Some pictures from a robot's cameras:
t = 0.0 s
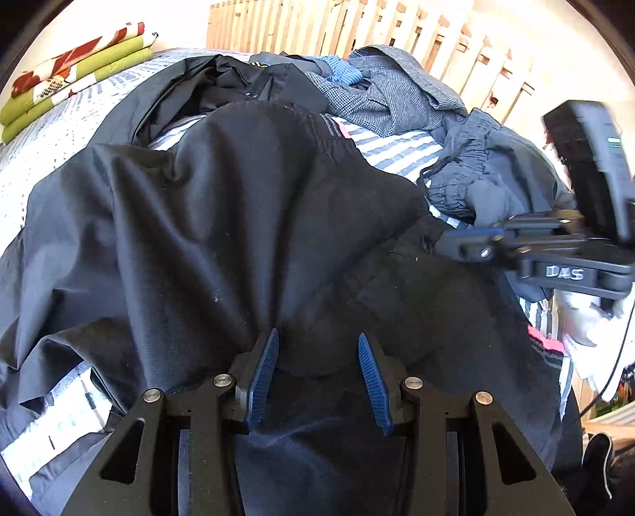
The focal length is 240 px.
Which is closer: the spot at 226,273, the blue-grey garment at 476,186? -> spot at 226,273
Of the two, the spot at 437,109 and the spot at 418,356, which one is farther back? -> spot at 437,109
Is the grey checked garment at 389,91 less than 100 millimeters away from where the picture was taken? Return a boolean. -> false
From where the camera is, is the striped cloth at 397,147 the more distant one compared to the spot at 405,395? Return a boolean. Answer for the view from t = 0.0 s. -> true
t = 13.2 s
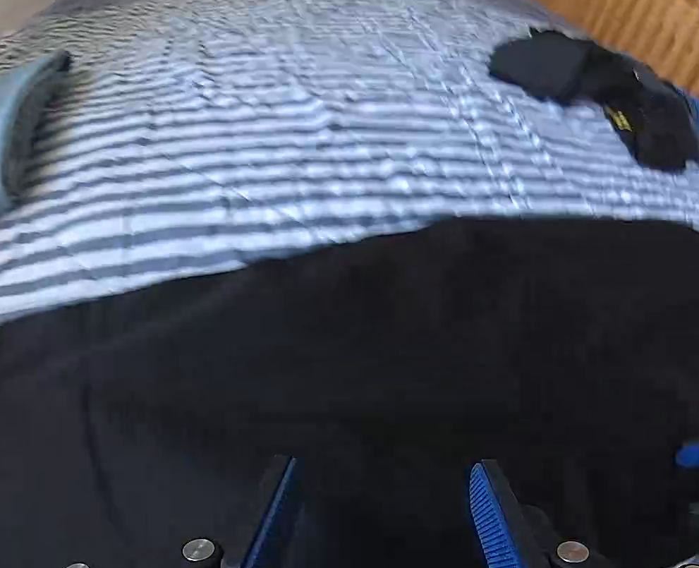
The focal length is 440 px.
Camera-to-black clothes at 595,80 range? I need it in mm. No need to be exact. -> 450
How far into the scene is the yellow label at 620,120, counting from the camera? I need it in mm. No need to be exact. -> 460
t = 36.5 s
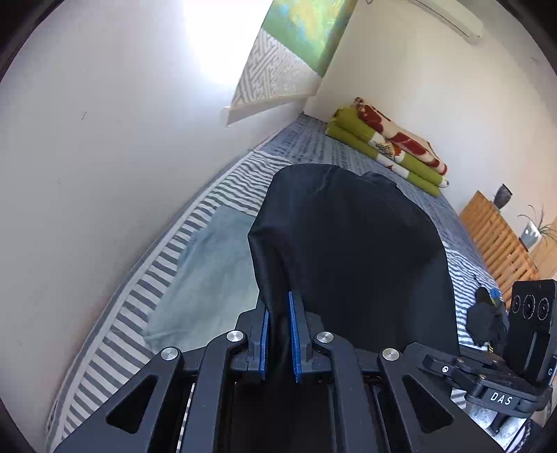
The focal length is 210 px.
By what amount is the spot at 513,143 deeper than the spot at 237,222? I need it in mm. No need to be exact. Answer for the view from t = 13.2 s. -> 105
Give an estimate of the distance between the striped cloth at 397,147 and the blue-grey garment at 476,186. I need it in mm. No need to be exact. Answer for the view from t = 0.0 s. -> 142
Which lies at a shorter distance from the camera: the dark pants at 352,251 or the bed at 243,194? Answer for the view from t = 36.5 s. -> dark pants
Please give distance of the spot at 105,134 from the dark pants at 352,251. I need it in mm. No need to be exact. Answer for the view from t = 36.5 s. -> 257
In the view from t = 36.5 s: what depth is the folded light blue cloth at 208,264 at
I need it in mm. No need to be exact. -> 272
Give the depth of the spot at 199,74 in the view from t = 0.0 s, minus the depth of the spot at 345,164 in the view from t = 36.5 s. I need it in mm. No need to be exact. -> -734
